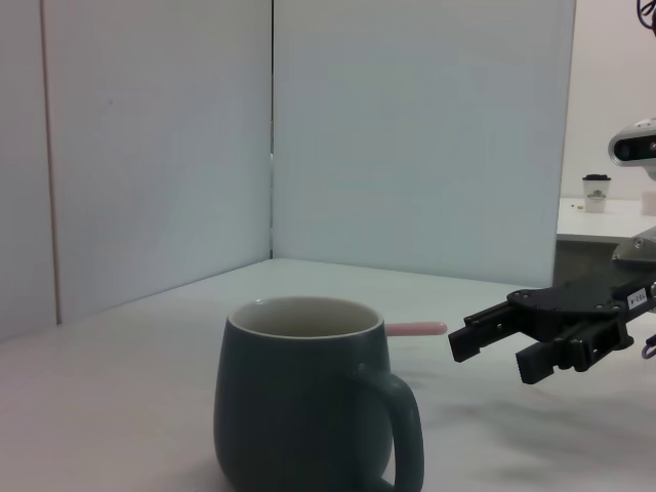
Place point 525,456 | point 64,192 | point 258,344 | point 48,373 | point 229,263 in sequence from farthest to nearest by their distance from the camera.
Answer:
point 229,263
point 64,192
point 48,373
point 525,456
point 258,344

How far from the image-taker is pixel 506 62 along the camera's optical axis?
0.78 m

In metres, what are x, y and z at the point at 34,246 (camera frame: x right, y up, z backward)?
(-0.257, 0.002, -0.565)

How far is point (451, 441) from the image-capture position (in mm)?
378

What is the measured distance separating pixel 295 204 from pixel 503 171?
0.31 metres

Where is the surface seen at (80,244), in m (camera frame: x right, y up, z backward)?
(-0.234, 0.004, -0.613)

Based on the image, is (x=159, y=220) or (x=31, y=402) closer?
(x=31, y=402)

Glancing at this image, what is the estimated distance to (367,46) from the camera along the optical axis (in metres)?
0.85

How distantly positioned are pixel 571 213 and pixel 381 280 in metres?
1.48

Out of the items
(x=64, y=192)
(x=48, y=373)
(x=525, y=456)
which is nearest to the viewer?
(x=525, y=456)

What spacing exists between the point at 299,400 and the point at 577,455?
0.612 feet

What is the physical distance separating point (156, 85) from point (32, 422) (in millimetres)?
416

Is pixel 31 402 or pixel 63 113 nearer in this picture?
pixel 31 402

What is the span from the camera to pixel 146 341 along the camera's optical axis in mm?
555

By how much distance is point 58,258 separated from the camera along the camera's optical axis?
59.1 cm

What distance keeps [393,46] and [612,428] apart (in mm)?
588

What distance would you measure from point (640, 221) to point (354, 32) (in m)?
1.40

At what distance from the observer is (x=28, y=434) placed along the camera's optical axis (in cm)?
38.0

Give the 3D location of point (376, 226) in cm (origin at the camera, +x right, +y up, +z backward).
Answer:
(7.9, 3.2, -88.6)

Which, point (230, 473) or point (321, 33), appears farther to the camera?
point (321, 33)

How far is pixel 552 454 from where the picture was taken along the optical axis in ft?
1.20

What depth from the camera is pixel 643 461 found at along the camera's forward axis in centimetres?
35.8

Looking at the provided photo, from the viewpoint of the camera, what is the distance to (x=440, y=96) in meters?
0.82
